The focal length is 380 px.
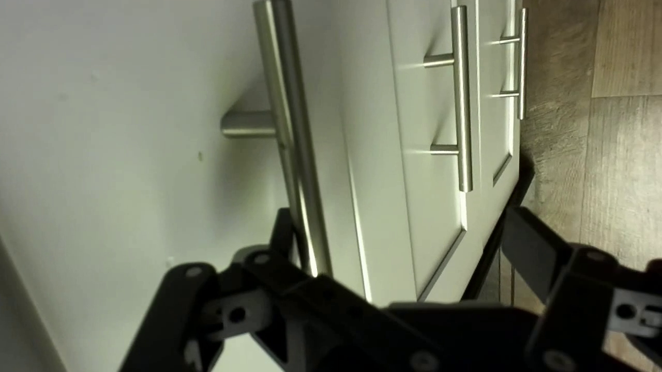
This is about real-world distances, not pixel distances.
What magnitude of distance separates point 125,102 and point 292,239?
2.67 inches

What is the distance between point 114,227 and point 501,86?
0.573 meters

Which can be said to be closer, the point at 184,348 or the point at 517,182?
the point at 184,348

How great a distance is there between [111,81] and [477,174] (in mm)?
419

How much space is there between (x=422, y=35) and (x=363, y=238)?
0.176 m

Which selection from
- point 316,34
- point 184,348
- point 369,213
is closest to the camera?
point 184,348

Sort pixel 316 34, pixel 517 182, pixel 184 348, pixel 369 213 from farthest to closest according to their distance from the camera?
pixel 517 182, pixel 369 213, pixel 316 34, pixel 184 348

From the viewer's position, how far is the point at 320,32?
197 millimetres

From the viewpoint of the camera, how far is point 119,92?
0.114 meters

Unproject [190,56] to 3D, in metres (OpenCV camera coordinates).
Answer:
(-0.050, -0.046, 0.133)

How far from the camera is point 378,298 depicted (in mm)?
262

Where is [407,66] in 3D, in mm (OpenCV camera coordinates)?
(56, -91, 286)

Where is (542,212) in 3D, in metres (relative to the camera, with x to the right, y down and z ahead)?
(0.458, 0.057, 0.830)

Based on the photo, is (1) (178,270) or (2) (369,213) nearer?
(1) (178,270)

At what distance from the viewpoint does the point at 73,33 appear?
103mm

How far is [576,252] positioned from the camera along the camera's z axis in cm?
11.9

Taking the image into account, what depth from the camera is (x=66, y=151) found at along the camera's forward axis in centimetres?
10.3

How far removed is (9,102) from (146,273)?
6.1 centimetres

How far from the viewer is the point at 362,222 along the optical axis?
0.781 feet

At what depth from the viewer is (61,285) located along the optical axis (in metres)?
0.104

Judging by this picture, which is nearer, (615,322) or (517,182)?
(615,322)

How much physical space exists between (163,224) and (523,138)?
82.5 centimetres

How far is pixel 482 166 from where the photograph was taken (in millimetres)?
478
